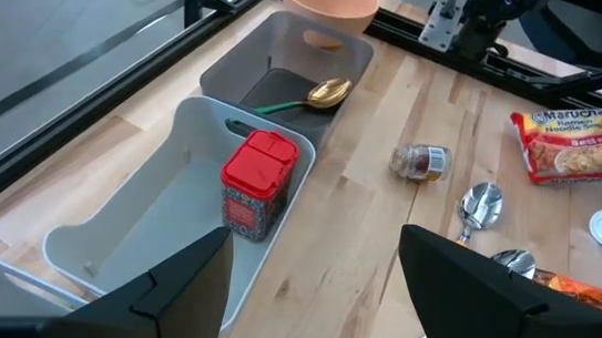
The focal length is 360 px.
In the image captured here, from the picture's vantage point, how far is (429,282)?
0.295 feet

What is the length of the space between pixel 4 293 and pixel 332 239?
0.893ft

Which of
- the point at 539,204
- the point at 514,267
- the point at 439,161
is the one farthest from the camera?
the point at 539,204

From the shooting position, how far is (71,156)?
366 millimetres

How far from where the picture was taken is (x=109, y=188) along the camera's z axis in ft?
1.152

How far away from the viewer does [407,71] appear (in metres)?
0.586

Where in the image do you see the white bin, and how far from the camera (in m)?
[139,224], 0.331 m

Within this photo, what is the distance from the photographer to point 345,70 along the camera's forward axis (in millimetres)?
485

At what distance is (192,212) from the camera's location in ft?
1.147

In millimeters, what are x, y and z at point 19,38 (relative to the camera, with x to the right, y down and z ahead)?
(-1497, -696, 1841)

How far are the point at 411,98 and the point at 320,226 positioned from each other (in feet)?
0.912

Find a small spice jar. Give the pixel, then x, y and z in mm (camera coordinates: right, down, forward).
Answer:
(420, 160), at (135, -10, 413)

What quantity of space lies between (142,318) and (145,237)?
297mm

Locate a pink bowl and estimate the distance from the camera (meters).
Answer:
(329, 1), 0.599 meters

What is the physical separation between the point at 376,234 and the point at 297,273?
0.097 meters

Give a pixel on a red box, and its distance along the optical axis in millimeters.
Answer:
[258, 183], 283 millimeters

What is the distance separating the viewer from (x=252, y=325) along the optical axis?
0.295 m

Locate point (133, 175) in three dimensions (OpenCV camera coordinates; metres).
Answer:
(-0.144, 0.006, 0.301)

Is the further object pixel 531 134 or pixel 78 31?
pixel 78 31

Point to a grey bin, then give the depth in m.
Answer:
(262, 57), 0.483 m

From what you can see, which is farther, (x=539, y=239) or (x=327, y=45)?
(x=327, y=45)

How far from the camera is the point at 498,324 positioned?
0.066 metres

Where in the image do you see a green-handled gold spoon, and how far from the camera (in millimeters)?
[312, 94], 476 millimeters
